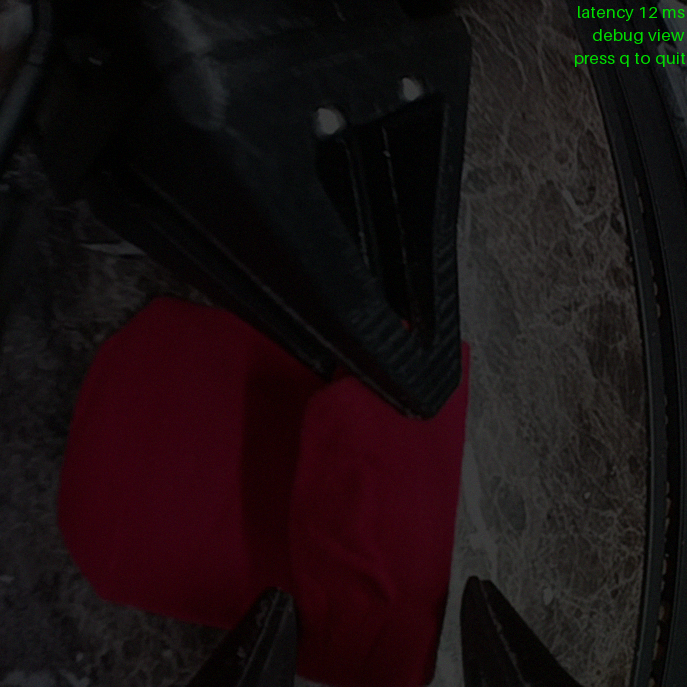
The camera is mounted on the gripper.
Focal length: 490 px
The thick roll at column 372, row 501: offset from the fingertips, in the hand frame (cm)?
0.1 centimeters to the left, 2.1 centimeters up, 0.9 centimeters forward

